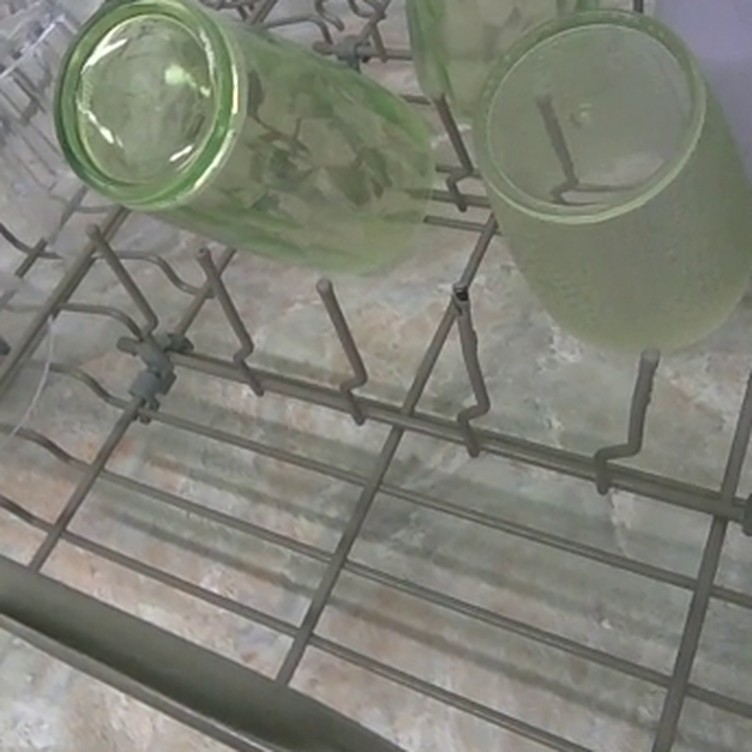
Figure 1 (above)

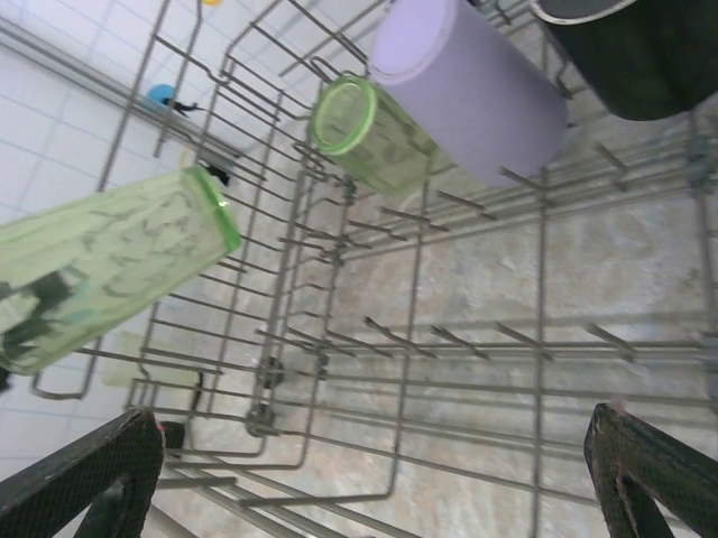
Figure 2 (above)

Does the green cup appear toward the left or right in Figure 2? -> left
